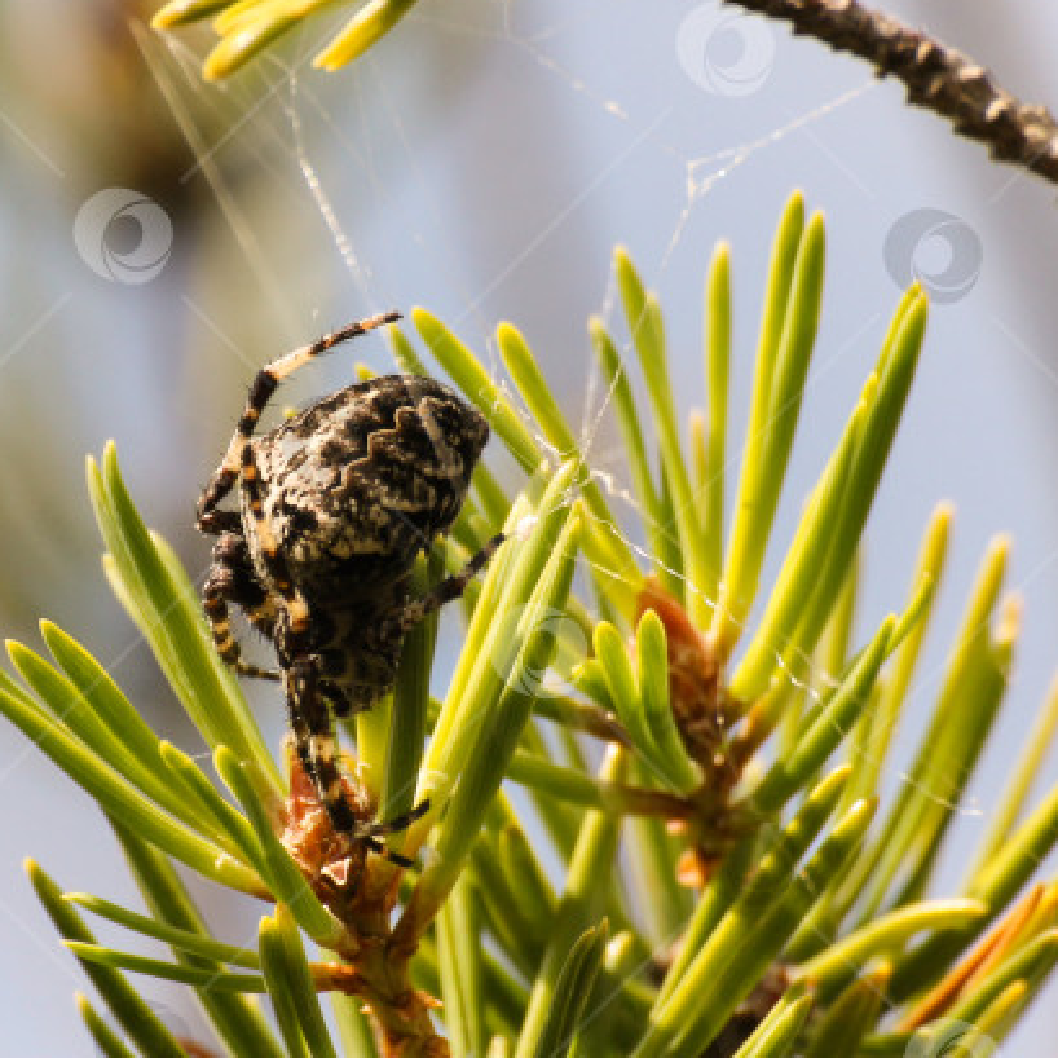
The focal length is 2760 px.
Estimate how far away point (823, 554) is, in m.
0.130
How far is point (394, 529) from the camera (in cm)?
12.4
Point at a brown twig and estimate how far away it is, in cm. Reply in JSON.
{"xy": [922, 86], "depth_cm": 11.9}
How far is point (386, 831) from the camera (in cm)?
12.4
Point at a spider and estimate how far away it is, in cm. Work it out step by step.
Location: (340, 544)
Endpoints: (329, 818), (366, 322)
Apparent size = sqrt((366 - 329)**2 + (818 - 322)**2) = 497 px
Real size ~ 2.3 cm
Distance from the camera = focal length * real size / apparent size = 2760 * 2.3 / 497 = 12.8 cm
